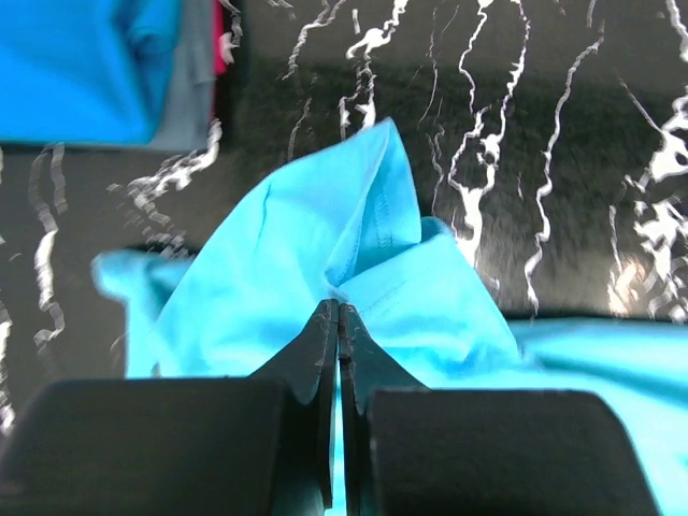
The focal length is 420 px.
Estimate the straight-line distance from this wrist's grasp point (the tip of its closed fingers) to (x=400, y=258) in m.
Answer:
0.041

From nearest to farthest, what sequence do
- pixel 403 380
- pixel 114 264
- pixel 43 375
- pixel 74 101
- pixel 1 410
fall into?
pixel 1 410, pixel 403 380, pixel 74 101, pixel 114 264, pixel 43 375

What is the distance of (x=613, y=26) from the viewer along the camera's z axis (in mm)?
199

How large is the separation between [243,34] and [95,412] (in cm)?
22.9

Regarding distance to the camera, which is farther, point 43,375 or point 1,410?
point 43,375

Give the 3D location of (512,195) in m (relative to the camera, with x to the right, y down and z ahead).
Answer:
(0.088, -0.035, 0.220)

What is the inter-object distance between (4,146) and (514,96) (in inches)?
11.35

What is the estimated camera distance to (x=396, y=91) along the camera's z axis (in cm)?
21.5

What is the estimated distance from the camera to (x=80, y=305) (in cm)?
26.0

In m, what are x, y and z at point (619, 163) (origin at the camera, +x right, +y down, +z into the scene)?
(0.139, -0.050, 0.211)

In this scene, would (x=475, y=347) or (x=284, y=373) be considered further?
(x=475, y=347)

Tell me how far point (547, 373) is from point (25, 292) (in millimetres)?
310

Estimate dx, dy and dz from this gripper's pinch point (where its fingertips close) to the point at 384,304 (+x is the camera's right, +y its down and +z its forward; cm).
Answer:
(1.8, -0.1, 2.7)

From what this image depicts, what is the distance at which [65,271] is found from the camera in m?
0.256

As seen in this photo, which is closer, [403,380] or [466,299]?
[403,380]

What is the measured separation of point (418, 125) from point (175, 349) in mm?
161

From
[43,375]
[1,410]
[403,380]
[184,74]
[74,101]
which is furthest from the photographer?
[43,375]

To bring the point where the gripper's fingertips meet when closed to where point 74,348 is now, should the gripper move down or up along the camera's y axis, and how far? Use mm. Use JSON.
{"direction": "down", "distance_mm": 37}

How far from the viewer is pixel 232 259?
0.177m

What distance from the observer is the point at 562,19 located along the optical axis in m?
0.201

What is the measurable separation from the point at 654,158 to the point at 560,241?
6.0cm

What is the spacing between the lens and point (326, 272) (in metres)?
0.167

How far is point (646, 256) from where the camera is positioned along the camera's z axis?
21.8cm

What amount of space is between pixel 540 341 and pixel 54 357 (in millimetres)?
295

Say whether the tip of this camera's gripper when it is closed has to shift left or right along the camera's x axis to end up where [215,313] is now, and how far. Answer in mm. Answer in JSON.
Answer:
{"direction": "left", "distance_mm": 54}

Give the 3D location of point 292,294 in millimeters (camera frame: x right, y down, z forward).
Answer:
(-22, 13, 174)

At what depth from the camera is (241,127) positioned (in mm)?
227
